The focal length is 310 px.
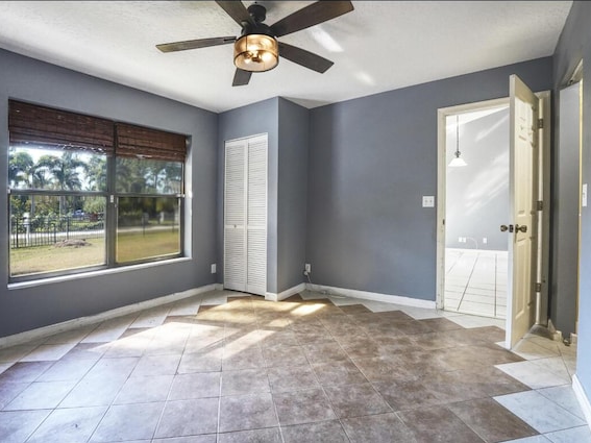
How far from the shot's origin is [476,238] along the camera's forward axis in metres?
7.32

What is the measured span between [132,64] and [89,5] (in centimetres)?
252

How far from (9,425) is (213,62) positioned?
2.67 m

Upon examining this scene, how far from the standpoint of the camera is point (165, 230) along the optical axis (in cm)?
352

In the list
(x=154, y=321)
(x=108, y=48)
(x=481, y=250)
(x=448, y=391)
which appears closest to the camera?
(x=448, y=391)

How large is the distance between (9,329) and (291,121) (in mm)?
3223

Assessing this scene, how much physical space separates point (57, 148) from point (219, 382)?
7.86ft

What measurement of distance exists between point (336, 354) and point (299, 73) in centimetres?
240

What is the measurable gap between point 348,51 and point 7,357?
3351 mm

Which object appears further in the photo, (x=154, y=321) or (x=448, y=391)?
(x=154, y=321)

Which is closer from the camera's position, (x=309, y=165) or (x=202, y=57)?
(x=202, y=57)

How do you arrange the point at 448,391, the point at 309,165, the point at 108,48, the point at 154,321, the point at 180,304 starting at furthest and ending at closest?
the point at 309,165 > the point at 180,304 > the point at 154,321 > the point at 108,48 > the point at 448,391

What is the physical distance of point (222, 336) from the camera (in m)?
2.48

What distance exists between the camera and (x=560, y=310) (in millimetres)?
2441

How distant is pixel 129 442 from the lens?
133 centimetres

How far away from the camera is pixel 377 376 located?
191cm

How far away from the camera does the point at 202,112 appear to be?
373 cm

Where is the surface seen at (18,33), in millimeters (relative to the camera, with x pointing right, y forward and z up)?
(-1688, 1783, 1142)

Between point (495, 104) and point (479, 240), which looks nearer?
point (495, 104)

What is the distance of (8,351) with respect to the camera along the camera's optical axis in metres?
2.14

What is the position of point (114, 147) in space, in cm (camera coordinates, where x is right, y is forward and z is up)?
(-180, 295, 73)

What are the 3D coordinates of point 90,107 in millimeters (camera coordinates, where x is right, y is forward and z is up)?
(-1868, 2693, 1033)

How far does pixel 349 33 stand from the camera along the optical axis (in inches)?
83.4
